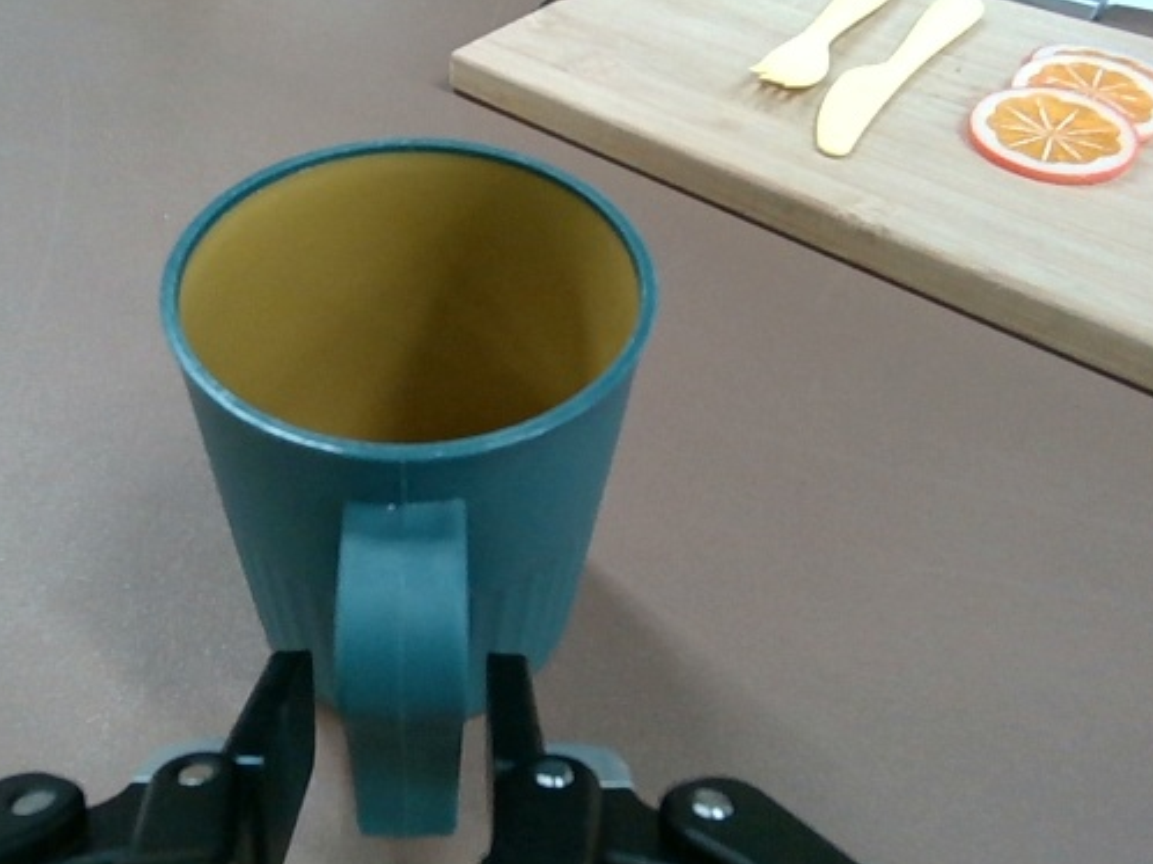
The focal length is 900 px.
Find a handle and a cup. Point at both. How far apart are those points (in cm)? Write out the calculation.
Handle: at (401, 568), depth: about 12.3 cm
Cup: at (406, 320), depth: about 20.9 cm
Difference in the image plane: about 4.1 cm
Depth difference = 20.9 - 12.3 = 8.6 cm
Straight-line distance = sqrt(difference in the image plane^2 + depth difference^2) = sqrt(4.1^2 + 8.6^2) = 9.5 cm
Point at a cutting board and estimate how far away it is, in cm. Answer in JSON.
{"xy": [633, 66], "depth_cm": 38.4}
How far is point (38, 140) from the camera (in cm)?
36.4
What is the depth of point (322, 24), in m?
0.446
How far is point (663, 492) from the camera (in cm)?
24.2
